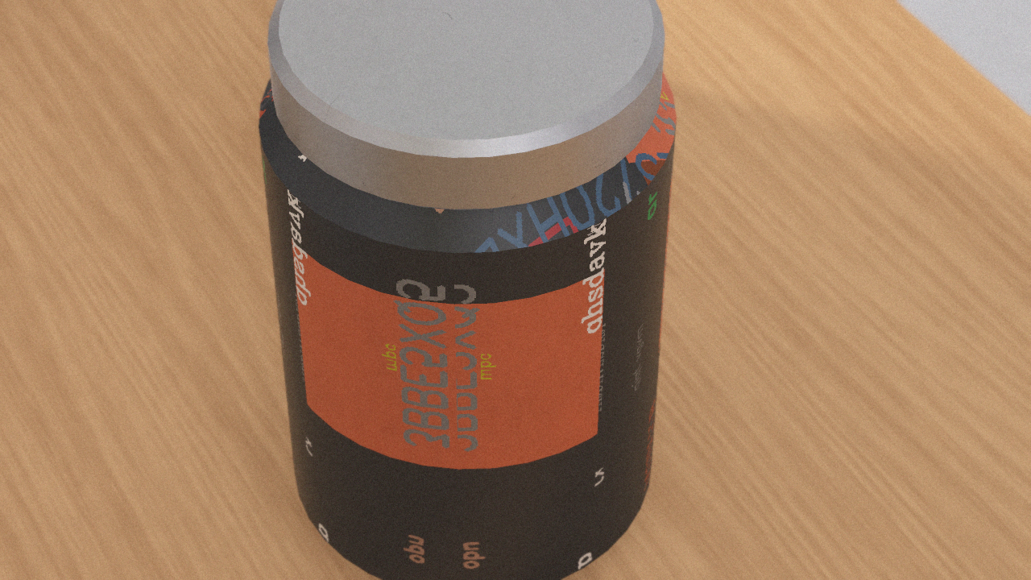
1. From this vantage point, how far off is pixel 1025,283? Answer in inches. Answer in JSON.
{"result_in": 19.2}
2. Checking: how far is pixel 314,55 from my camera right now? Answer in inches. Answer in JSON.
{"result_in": 14.1}
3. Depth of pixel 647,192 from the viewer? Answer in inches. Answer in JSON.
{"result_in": 14.4}
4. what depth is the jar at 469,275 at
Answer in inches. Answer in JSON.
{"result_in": 14.0}
